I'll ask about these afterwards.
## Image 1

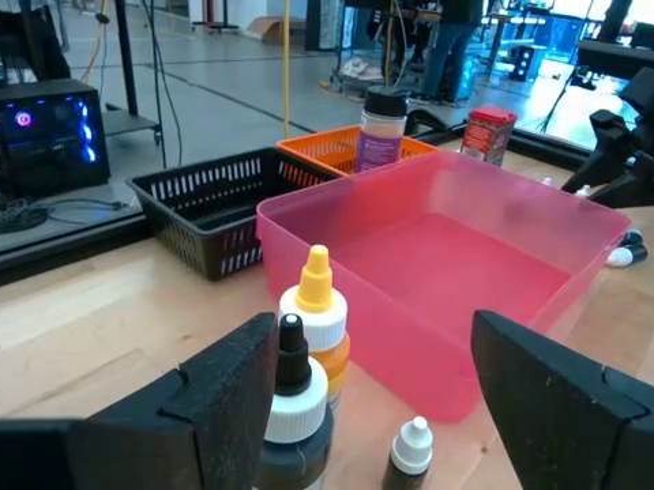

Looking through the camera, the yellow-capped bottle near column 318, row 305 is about 17.0 cm away.
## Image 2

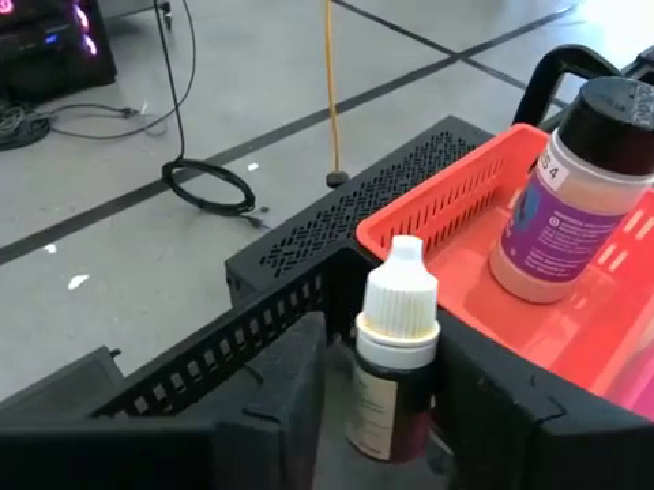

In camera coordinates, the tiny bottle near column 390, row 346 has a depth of 9.0 cm.
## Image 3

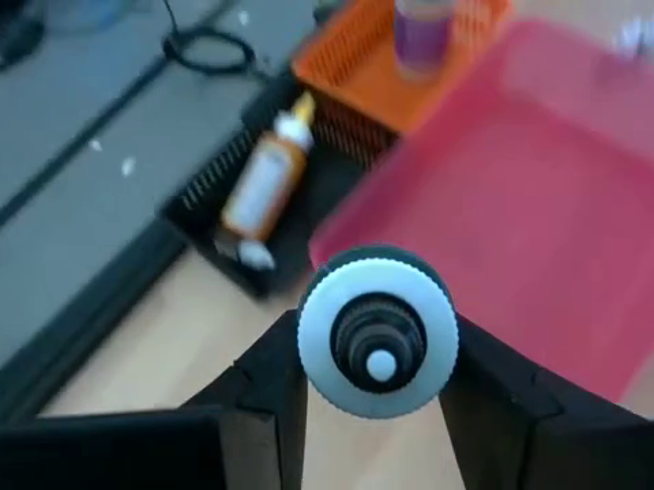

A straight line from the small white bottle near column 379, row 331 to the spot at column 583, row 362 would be 27.6 cm long.
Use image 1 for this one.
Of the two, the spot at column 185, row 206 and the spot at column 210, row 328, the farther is the spot at column 185, row 206.
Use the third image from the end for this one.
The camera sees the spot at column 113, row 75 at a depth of 338.6 cm.
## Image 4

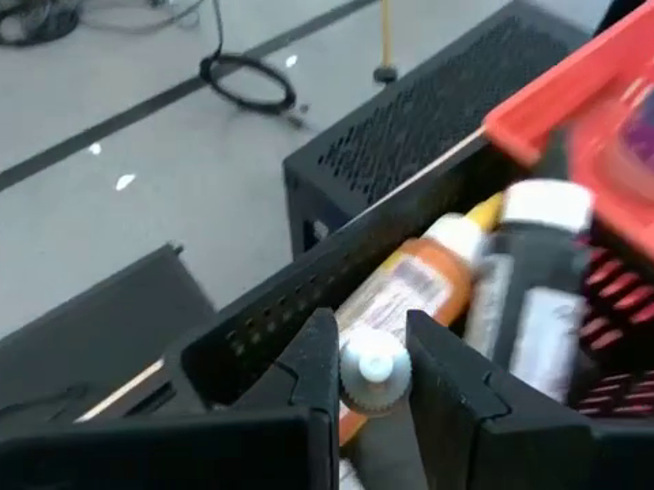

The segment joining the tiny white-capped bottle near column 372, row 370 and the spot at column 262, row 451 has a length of 5.2 cm.
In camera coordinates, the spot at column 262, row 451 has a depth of 3.5 cm.
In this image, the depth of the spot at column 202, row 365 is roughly 13.7 cm.
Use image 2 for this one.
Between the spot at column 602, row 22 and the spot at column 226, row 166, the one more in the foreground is the spot at column 226, row 166.
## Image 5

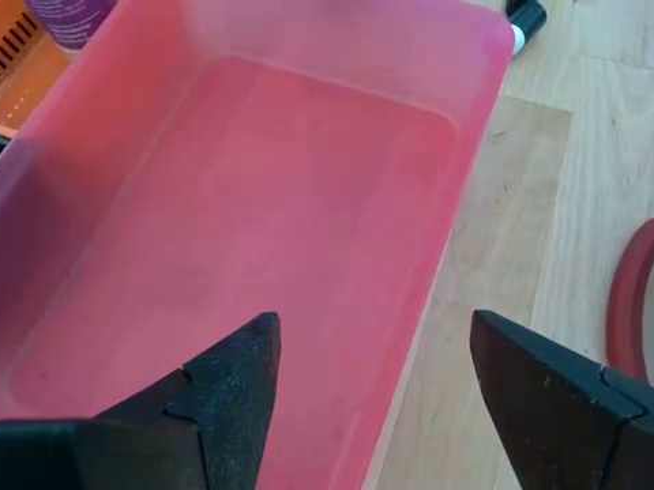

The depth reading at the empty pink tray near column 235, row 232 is 23.9 cm.
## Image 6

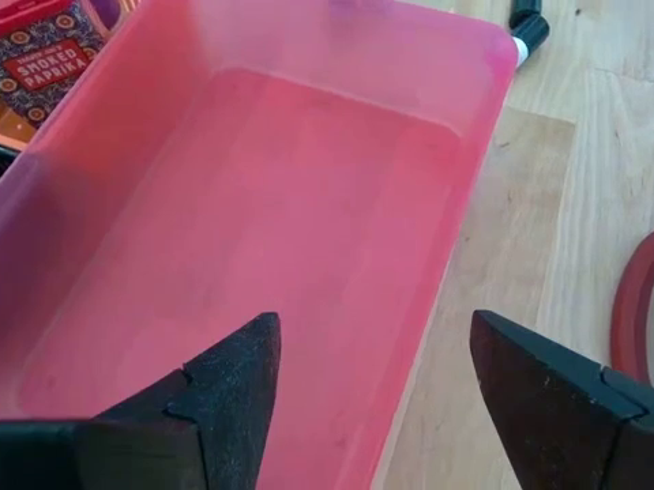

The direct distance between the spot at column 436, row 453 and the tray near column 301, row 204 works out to 14.2 cm.
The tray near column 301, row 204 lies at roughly 24.7 cm from the camera.
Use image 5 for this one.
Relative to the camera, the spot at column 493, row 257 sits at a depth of 22.5 cm.
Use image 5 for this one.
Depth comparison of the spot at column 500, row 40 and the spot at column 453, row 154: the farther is the spot at column 453, row 154.
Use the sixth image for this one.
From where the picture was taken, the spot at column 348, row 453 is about 19.6 cm away.
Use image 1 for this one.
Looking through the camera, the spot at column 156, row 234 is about 37.0 cm away.
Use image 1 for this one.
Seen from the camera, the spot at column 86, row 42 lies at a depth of 383.7 cm.
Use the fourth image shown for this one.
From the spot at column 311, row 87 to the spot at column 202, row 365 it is 142.9 cm.
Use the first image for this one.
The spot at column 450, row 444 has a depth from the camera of 23.6 cm.
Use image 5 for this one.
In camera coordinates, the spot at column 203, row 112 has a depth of 26.9 cm.
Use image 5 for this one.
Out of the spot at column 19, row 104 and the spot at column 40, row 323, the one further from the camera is the spot at column 19, row 104.
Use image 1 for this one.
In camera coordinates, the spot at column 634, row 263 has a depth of 42.9 cm.
